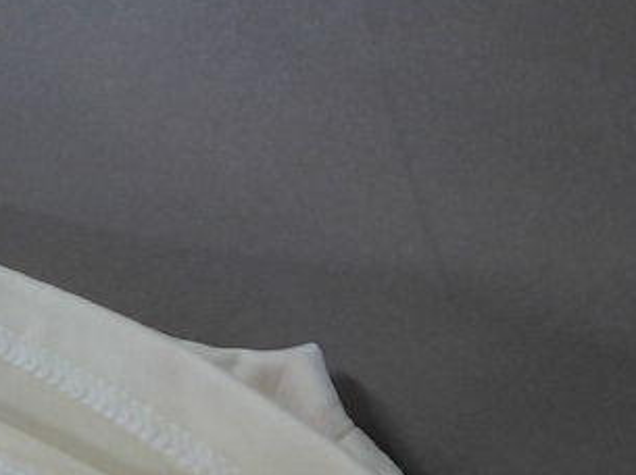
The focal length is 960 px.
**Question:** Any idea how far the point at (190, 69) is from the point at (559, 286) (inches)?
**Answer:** 3.6 in

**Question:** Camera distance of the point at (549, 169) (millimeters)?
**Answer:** 189 mm

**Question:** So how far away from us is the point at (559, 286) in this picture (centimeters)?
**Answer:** 18.5 cm

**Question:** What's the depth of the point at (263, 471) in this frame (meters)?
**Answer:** 0.174 m

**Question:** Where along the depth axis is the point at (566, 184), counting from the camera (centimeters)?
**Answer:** 18.8 cm

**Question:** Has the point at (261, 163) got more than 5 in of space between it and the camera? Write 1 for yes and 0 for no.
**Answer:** 1

